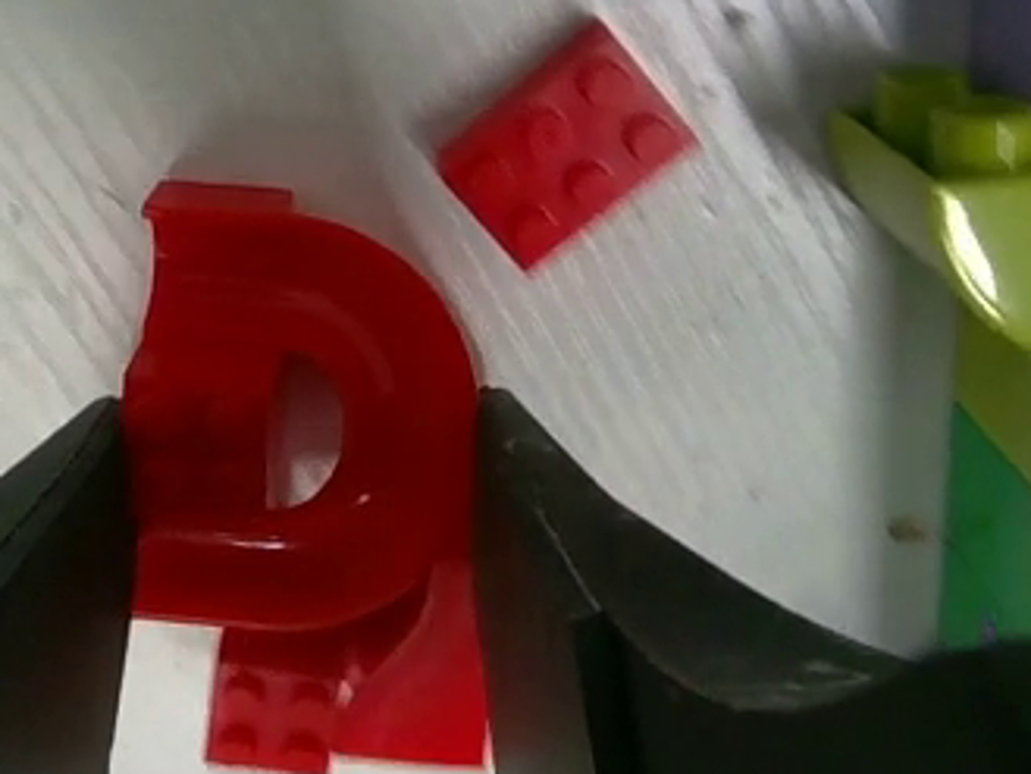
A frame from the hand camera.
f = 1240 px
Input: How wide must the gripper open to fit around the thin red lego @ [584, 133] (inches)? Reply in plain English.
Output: The real-world width of the thin red lego @ [584, 133] is close to 1 inch.
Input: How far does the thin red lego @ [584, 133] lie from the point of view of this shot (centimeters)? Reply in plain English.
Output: The distance from the camera to the thin red lego @ [584, 133] is 13 centimeters.
